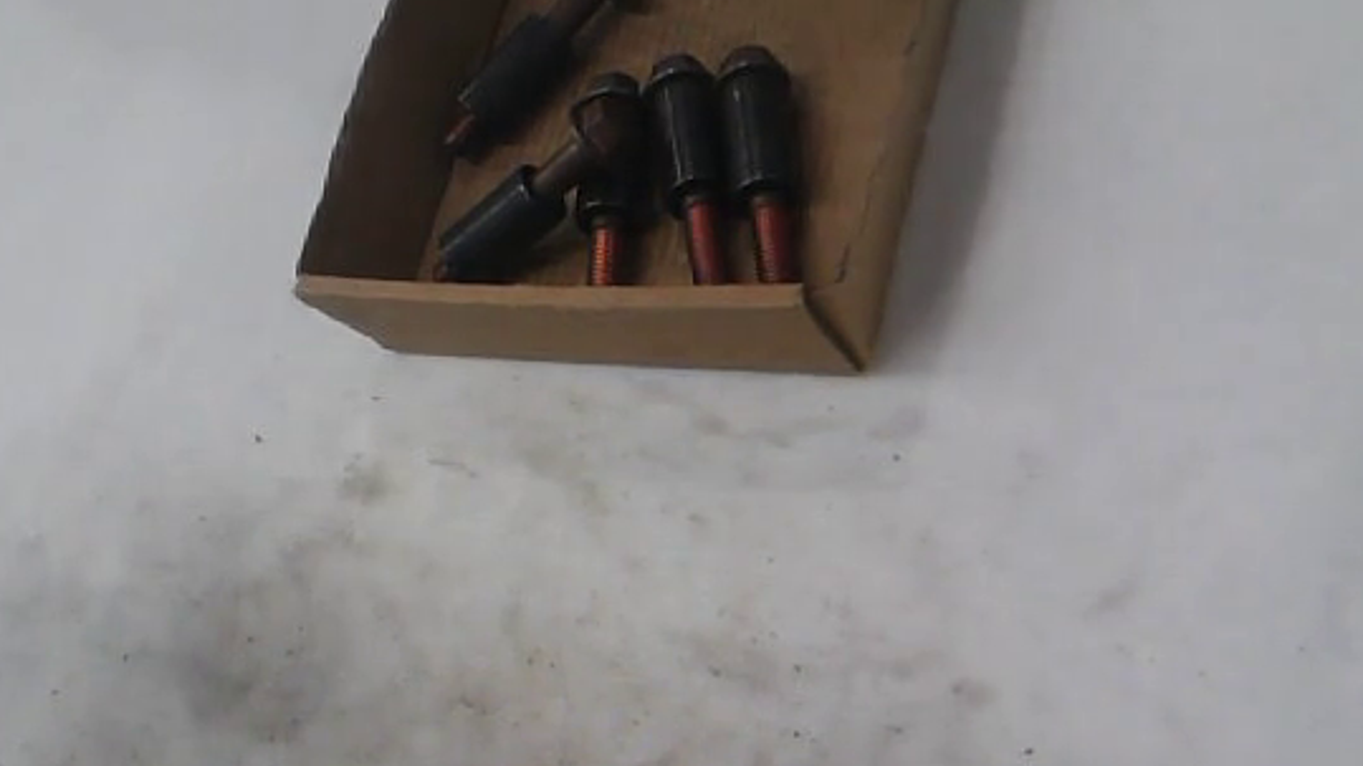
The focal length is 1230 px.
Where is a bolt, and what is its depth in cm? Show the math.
Position in the image: (754, 82)
Opposite edges: (730, 168), (798, 161)
Size in pixels = √((798 - 730)² + (168 - 161)²) = 68 px
Actual size ≈ 1.7 cm
Distance = focal length · actual size / size in pixels = 1230 · 1.7 / 68 = 30.8 cm
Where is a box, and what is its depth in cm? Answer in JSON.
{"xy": [861, 41], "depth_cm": 32.1}
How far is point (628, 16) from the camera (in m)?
0.363
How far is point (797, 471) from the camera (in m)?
0.288
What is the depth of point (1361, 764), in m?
0.216
